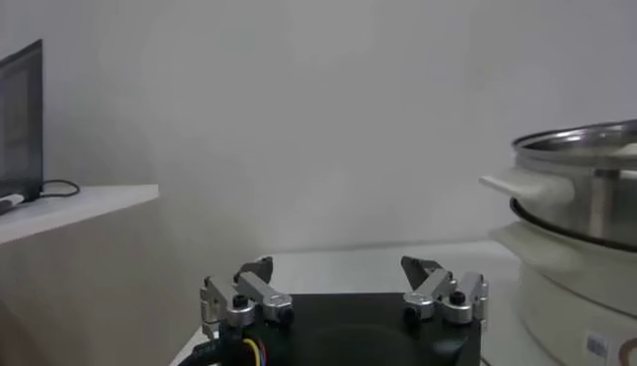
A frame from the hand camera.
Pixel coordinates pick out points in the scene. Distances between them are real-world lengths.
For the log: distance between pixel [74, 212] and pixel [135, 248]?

18.5 in

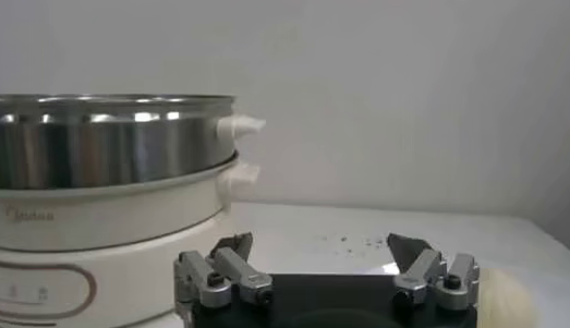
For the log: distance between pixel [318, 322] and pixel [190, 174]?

9.8 in

